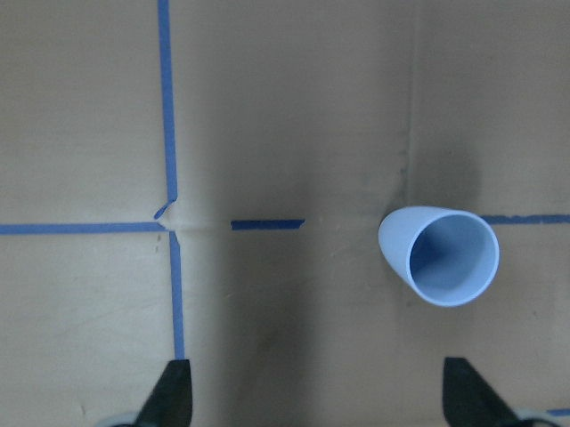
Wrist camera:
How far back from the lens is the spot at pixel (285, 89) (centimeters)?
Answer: around 39.6 cm
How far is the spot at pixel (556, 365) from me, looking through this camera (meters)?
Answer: around 0.478 m
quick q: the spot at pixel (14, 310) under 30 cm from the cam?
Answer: no
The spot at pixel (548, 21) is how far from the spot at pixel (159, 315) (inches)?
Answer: around 19.3 in
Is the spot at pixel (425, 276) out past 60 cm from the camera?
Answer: no
